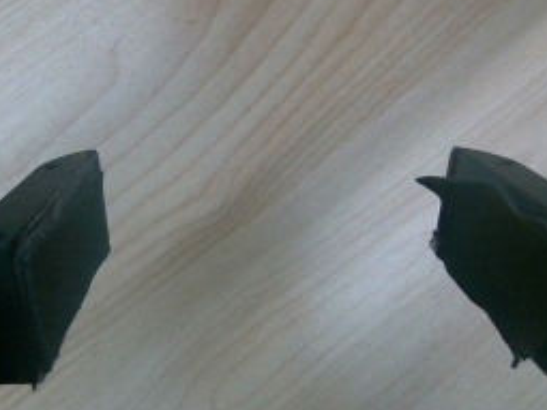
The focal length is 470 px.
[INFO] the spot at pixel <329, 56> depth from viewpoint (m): 0.181
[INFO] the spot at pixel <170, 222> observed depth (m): 0.170
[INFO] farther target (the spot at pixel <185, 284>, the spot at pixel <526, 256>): spot at pixel <185, 284>
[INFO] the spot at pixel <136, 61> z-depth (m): 0.172
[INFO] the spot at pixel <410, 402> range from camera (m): 0.177
